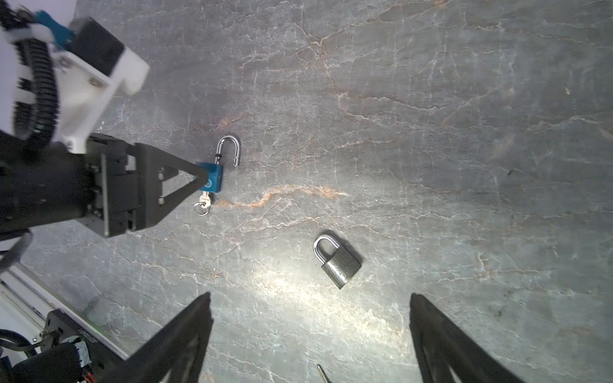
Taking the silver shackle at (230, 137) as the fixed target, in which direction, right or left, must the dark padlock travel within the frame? Left
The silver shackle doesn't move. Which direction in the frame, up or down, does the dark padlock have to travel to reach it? Up
